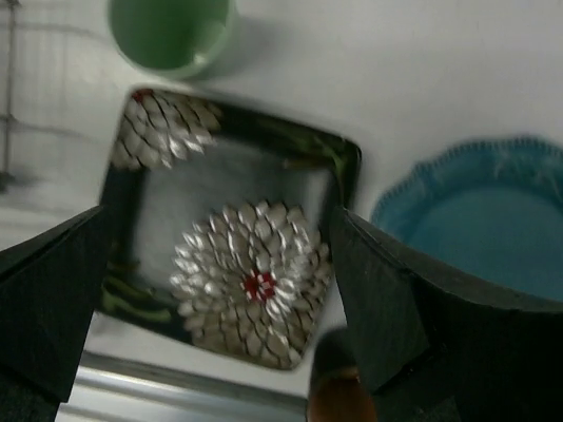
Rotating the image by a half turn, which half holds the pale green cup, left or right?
right
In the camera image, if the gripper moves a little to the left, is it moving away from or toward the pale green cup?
toward
